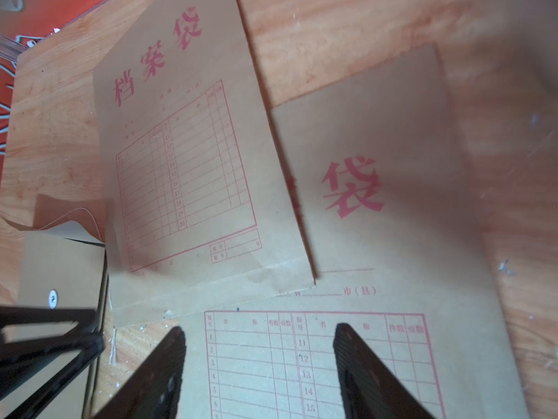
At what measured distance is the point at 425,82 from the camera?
0.155 m

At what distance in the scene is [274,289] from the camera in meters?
0.182

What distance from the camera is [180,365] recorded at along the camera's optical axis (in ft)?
0.290

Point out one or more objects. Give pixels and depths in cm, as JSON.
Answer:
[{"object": "back file bag", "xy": [414, 237], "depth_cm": 15.2}]

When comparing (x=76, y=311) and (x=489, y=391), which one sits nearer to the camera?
(x=489, y=391)

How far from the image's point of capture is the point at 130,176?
268mm

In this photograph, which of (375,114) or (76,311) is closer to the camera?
(375,114)

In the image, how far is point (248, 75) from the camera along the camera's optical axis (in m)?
0.209

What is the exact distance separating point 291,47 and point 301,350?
0.223 metres

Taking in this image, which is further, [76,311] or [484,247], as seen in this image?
[76,311]

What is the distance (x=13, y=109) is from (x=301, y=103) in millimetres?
650

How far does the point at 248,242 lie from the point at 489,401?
0.163 m

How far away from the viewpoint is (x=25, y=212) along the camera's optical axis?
1.266 feet

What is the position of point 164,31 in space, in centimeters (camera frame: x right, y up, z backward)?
(-13.5, 19.5, -26.2)

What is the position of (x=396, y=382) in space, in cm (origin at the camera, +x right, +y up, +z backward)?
(3.2, -4.5, -6.9)

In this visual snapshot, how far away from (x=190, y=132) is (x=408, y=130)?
191 mm

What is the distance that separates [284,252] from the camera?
0.180 metres

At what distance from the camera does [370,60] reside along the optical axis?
17.0cm
